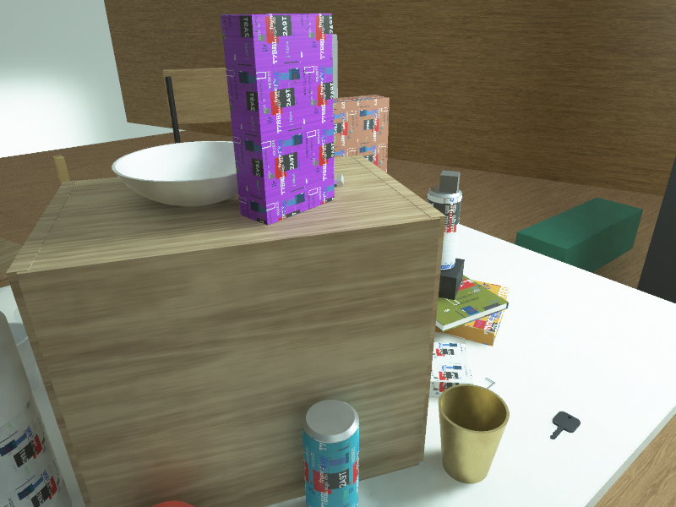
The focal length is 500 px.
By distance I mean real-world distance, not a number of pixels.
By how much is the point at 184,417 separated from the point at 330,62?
33.9cm

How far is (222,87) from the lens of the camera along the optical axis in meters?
2.421

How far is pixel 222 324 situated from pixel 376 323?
14.2 cm

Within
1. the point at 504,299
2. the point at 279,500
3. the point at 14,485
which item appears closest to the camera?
the point at 14,485

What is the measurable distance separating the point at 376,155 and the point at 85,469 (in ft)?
2.657

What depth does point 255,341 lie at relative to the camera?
434 millimetres

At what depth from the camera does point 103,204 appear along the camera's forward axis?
48.0 centimetres

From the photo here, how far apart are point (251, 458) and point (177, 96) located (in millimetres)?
2233

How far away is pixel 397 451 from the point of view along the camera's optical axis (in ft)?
1.804

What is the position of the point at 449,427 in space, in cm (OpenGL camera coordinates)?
(11.6, -18.1, -51.6)

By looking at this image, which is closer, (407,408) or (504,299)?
(407,408)

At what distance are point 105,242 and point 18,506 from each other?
0.875 feet

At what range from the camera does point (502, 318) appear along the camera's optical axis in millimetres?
842

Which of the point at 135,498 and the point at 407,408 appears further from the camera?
the point at 407,408

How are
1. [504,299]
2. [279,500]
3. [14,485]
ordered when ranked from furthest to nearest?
[504,299] → [279,500] → [14,485]

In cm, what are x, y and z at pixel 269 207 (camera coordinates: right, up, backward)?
(-5.8, 3.9, -42.2)

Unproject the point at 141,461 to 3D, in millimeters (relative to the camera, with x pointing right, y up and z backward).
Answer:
(-179, -189, -451)

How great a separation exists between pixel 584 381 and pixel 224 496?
504 millimetres

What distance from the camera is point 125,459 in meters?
0.445

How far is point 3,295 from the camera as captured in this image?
2.945ft

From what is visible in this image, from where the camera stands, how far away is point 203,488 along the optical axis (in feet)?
1.598

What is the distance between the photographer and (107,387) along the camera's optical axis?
0.409 meters
